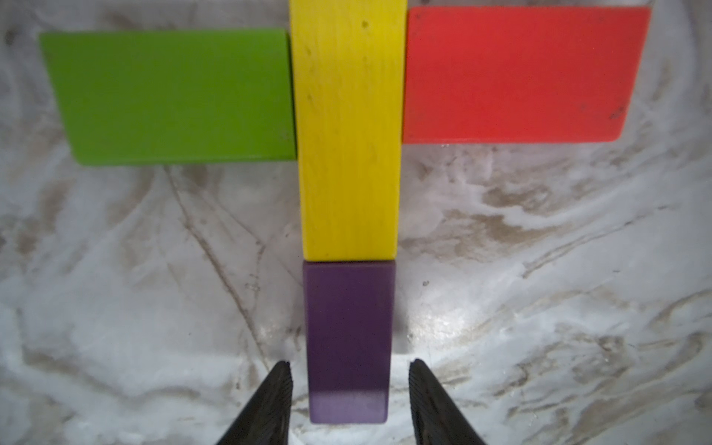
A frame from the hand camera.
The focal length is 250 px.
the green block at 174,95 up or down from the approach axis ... Up.
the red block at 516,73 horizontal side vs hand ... Right.
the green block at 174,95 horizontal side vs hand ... Left.
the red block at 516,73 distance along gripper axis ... 1.2 centimeters.
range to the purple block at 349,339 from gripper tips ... 1.9 centimeters.
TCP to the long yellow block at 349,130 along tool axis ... 0.9 centimeters.
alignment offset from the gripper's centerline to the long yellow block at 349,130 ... 0.1 centimeters to the left, 8.0 centimeters up.
